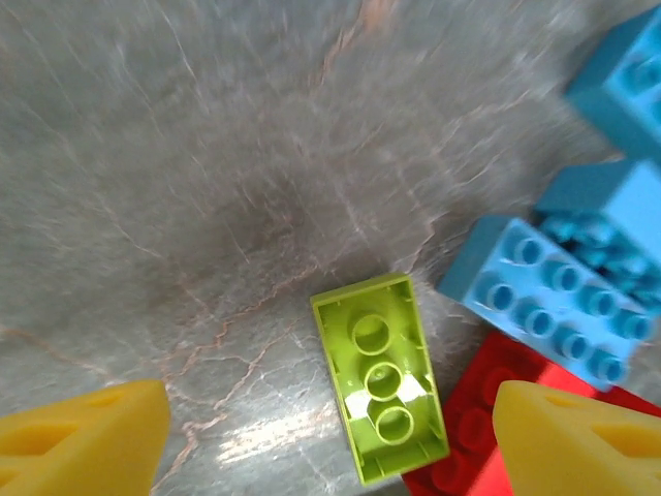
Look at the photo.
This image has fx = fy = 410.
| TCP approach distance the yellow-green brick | 3cm. |
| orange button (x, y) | No orange button in this image. |
